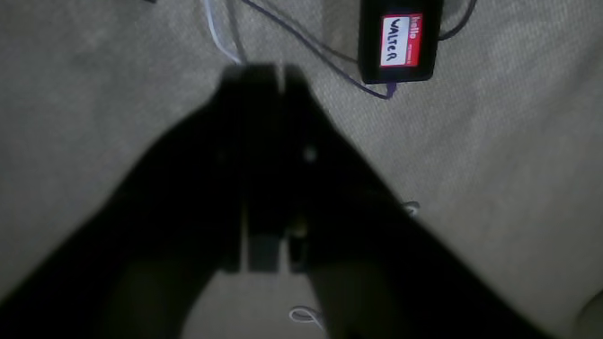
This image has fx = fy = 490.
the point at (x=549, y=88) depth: 18.3in
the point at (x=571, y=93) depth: 18.5in
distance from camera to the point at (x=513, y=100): 18.6in
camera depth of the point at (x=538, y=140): 19.8in
